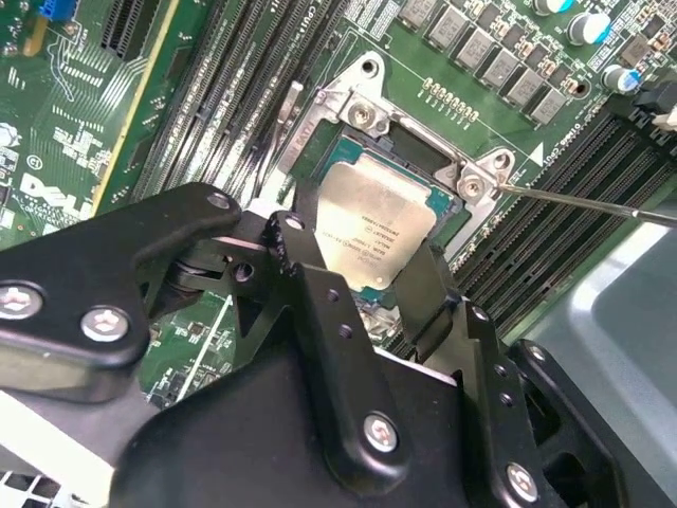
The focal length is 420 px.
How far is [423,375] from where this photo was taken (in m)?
0.089

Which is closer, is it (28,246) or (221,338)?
(28,246)

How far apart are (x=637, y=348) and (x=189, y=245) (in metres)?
0.150

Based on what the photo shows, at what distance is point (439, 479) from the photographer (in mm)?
67

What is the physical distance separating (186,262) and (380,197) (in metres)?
0.072

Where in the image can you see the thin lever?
(582, 200)

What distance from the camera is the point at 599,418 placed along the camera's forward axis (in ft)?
0.324

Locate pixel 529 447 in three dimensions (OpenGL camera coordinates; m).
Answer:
(0.035, -0.036, -0.076)

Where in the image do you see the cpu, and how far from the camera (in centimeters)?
[372,217], 14.9 centimeters

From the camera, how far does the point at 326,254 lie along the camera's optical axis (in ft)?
0.504

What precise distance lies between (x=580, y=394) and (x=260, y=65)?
13.0 centimetres

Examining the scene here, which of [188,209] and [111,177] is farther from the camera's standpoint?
[111,177]

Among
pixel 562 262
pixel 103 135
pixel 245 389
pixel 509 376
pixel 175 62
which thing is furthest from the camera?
pixel 562 262

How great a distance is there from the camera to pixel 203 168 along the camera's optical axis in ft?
0.481

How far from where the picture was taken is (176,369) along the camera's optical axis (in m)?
0.196

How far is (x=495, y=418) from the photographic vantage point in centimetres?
7.8

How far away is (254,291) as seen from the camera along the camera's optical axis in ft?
0.354

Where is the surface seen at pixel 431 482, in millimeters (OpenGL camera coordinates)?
(15, -37, -66)

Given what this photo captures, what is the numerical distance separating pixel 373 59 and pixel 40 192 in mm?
128
